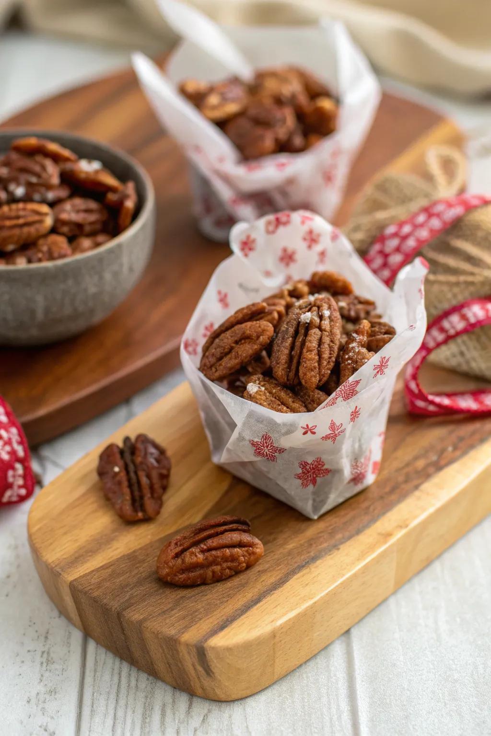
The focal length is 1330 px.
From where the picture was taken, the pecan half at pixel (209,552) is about 0.403 m away.
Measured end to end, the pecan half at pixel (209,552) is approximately 0.031 m.
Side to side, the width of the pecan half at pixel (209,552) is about 0.019 m.
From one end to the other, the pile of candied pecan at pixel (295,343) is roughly 0.057 m.
